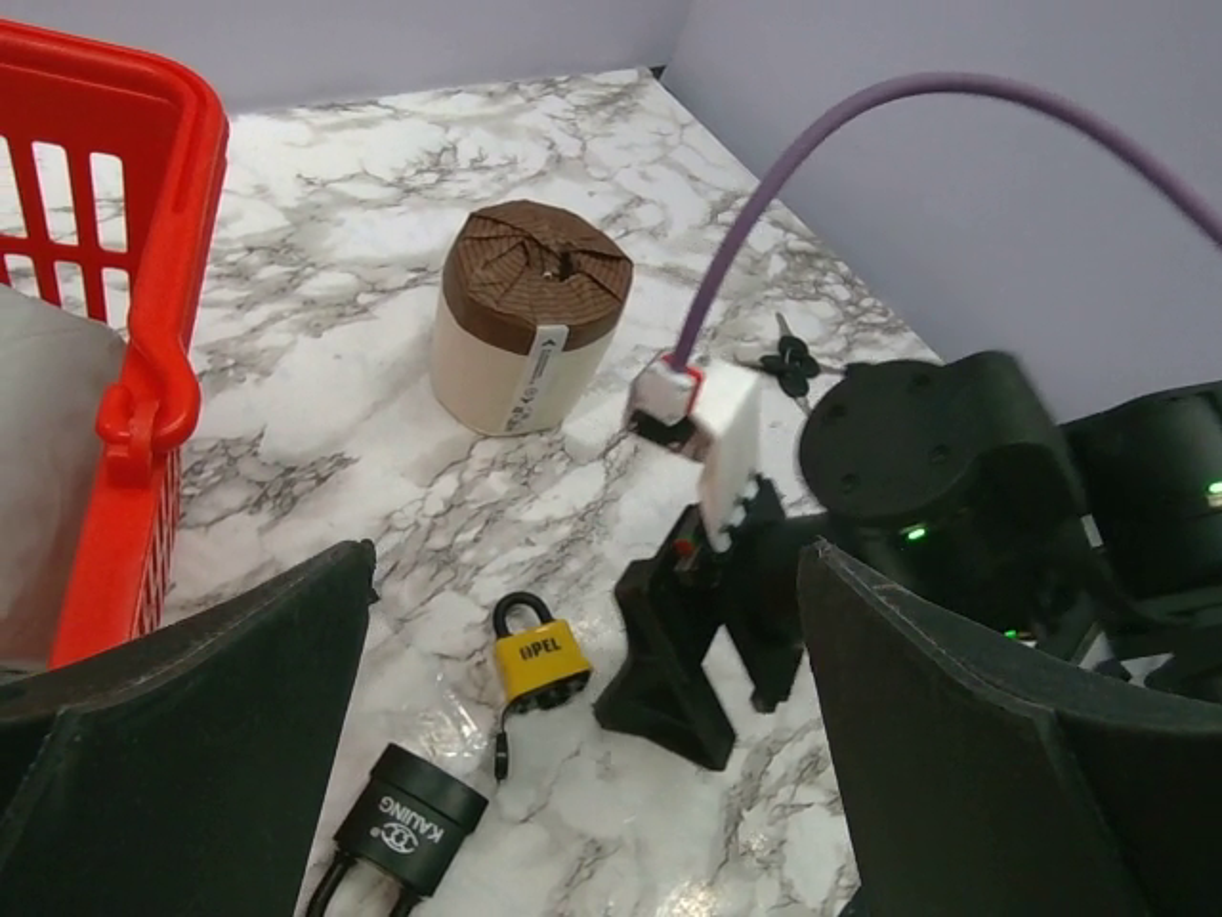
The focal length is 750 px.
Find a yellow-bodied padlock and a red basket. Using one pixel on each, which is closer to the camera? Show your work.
Yellow-bodied padlock: pixel (541, 660), depth ~ 40.2 cm
Red basket: pixel (83, 96), depth ~ 23.8 cm
Compare the depths: 23.8 < 40.2
Closer to the camera: red basket
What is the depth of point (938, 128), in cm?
70.5
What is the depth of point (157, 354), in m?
0.18
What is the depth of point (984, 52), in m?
0.65
